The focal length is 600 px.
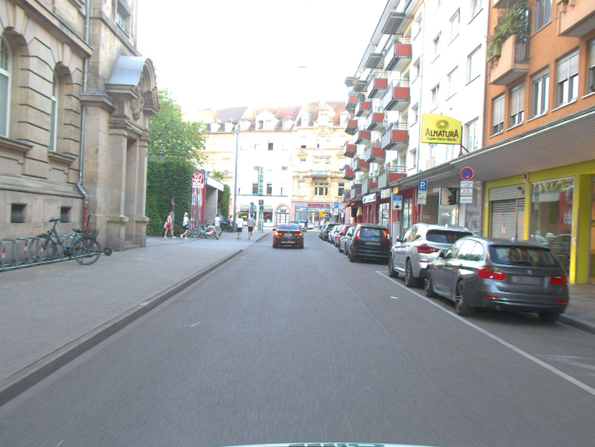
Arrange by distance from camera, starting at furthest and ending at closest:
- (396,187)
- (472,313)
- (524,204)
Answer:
(396,187) → (524,204) → (472,313)

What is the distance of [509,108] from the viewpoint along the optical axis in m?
22.6

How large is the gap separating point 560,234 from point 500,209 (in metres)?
4.46

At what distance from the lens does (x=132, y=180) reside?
2532 cm

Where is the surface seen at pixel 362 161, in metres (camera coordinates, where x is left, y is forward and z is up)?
(-6.59, 60.88, 5.96)

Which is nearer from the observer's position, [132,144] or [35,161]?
[35,161]

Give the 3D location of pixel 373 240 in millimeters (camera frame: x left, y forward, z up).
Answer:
(-3128, 24586, -640)

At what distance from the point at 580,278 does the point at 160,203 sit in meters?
32.1

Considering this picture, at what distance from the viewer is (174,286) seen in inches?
520

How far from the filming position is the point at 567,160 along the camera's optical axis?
1679 centimetres

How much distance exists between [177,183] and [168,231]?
344 cm

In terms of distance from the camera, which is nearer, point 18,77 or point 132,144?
point 18,77

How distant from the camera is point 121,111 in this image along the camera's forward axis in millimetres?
22216

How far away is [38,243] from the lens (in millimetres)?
16387

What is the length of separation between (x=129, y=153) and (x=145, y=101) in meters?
2.21

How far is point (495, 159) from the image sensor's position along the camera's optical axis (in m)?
20.3

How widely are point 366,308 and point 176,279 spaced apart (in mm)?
5346

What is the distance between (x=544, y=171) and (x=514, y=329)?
11024 mm

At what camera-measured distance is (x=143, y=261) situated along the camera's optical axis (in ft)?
62.2

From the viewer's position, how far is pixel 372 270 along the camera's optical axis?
2090 cm

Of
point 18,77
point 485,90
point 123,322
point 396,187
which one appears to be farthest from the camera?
point 396,187

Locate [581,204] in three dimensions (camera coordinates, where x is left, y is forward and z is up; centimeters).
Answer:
(-798, 1680, 50)

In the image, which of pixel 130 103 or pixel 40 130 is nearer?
pixel 40 130
